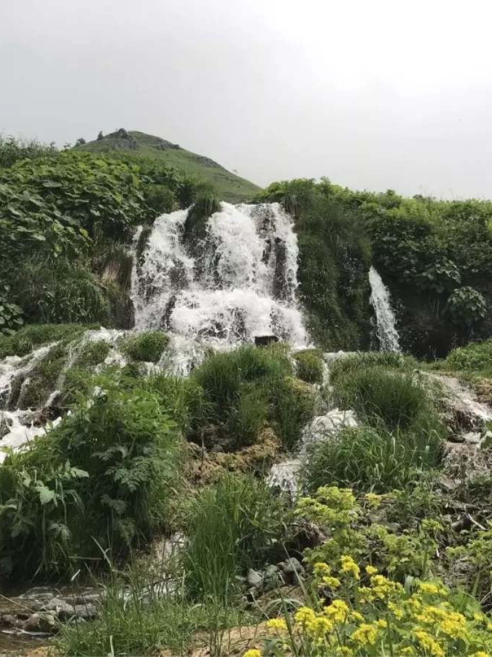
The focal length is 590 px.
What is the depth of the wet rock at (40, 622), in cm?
347.9
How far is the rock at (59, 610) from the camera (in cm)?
358.8
